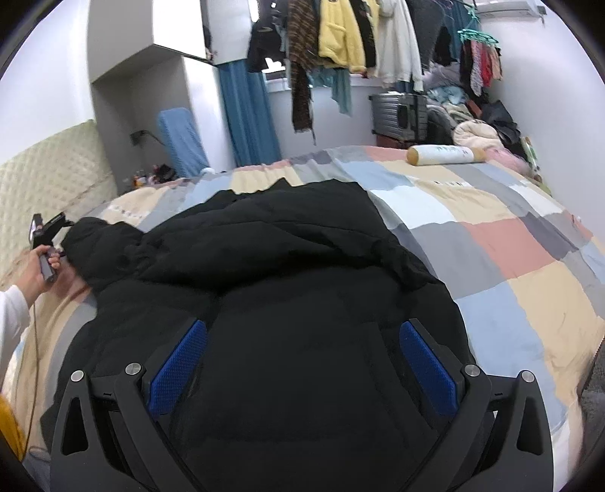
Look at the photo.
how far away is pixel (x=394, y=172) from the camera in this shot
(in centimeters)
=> Approximately 62 centimeters.
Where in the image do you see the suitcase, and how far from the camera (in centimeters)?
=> (x=400, y=113), 145 centimeters
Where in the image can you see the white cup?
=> I'd need a view that shows the white cup, and this one doesn't.
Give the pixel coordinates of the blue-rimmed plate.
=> The camera can't see the blue-rimmed plate from here.
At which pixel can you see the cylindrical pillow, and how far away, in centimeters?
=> (x=446, y=155), 67 centimeters
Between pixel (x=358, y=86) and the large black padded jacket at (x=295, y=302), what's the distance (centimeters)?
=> Just about 229 centimeters.
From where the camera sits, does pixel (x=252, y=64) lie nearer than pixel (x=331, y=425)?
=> No
